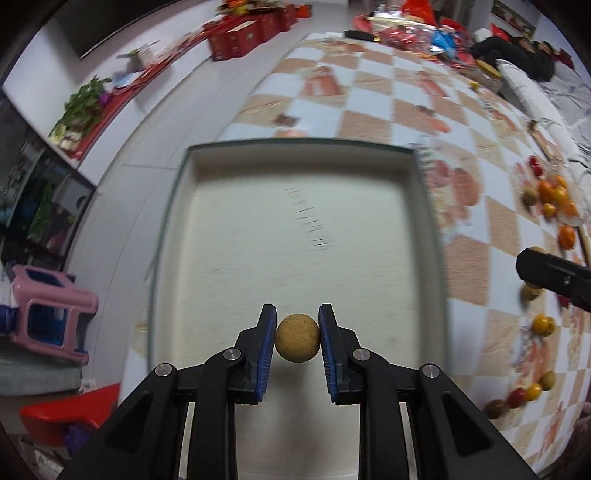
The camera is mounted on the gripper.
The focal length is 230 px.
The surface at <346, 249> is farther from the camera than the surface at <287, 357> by 2.7 inches.
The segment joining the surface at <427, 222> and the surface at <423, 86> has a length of 11.5 inches.
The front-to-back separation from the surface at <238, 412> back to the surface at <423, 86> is 5.0 inches.
